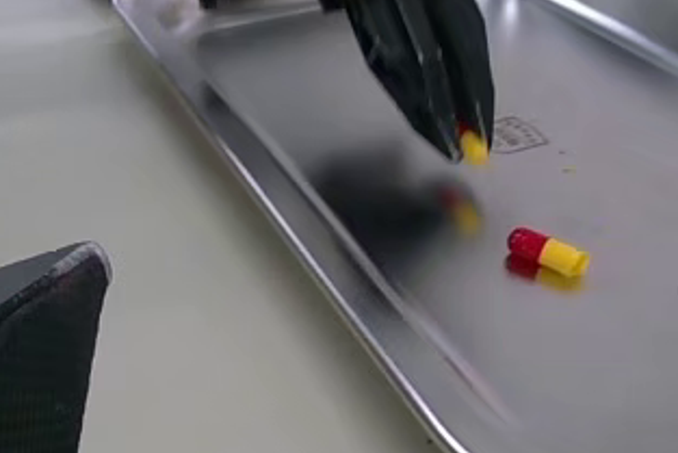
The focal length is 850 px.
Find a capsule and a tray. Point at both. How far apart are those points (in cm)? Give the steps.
Capsule: pixel (529, 243), depth ≈ 23.3 cm
Tray: pixel (566, 391), depth ≈ 19.5 cm
Offset across the image ≈ 3.3 cm
Depth offset = 23.3 - 19.5 = 3.8 cm
Distance = sqrt(offset across the image^2 + depth offset^2) = sqrt(3.3^2 + 3.8^2) = 5.0 cm
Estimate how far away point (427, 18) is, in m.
0.261
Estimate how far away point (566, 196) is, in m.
0.259
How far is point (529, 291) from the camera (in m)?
0.224
